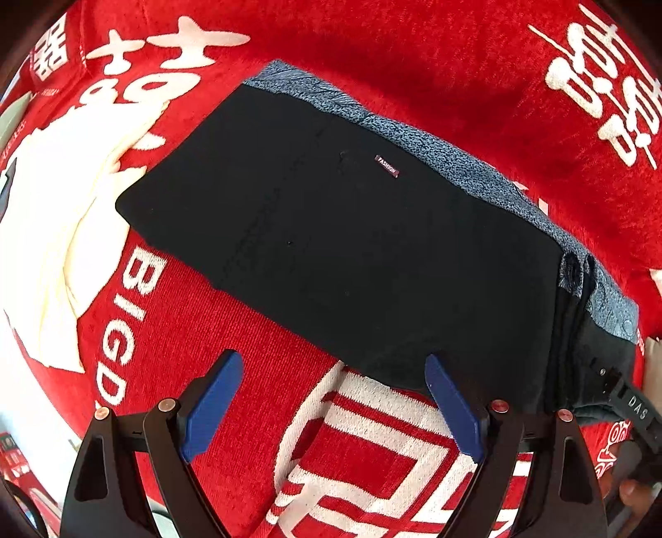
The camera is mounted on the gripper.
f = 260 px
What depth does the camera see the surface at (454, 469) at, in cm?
Its depth is about 14.7cm.
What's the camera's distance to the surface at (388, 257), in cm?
It's roughly 16.4cm from the lens.
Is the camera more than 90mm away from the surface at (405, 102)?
Yes.
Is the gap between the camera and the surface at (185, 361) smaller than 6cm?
No.
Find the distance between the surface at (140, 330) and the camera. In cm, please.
That's 14.8cm.
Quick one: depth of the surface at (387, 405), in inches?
Close to 6.6in.
